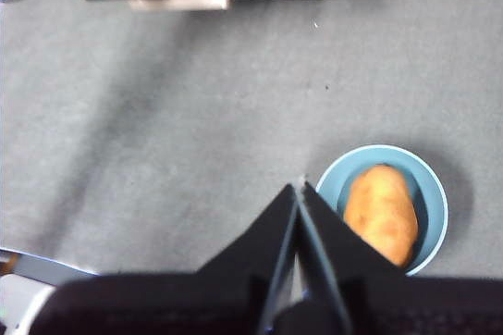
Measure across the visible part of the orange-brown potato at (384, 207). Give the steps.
Physical size ~ 7.1 cm
Endpoints: (353, 182), (417, 234)
Apparent size = sqrt((417 - 353)**2 + (234 - 182)**2) = 82 px
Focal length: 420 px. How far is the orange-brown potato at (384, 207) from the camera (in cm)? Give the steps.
Distance from the camera = focal length * physical size / apparent size = 420 * 7.1 / 82 = 36.4 cm
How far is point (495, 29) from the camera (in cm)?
45.8
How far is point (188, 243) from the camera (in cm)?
48.6
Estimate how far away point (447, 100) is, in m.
0.445
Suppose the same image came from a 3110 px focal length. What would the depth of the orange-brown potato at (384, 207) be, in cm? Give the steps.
Distance from the camera = focal length * physical size / apparent size = 3110 * 7.1 / 82 = 269.3 cm
